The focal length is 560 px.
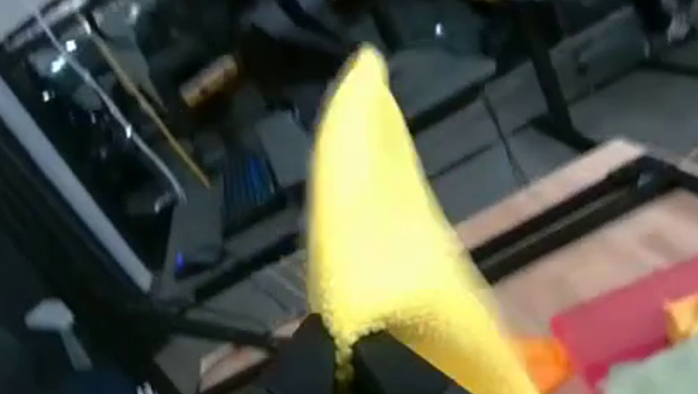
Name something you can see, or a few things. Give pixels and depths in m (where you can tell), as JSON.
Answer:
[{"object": "tray", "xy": [602, 331], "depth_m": 0.578}, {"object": "towel", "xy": [397, 291]}]

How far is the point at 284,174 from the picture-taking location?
1.177 meters

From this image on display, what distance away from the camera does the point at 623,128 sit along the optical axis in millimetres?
2686

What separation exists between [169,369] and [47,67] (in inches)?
125.55

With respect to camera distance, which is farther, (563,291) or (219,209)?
(219,209)

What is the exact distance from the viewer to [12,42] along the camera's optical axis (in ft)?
10.524

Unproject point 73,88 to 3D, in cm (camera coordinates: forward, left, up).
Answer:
(337.2, 172.1, 67.8)

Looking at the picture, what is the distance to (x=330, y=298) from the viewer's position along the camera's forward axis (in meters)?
0.108

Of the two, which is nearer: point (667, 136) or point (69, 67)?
point (667, 136)

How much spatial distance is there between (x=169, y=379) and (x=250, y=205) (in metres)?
0.496

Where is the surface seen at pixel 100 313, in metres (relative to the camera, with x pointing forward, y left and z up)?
(0.672, 0.316, -0.148)

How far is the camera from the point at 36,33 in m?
3.260

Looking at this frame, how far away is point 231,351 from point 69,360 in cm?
98.3

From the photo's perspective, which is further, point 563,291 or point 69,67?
point 69,67

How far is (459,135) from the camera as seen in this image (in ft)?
4.506

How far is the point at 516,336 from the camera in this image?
647 millimetres

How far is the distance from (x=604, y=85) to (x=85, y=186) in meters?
3.020

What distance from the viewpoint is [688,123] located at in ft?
8.196
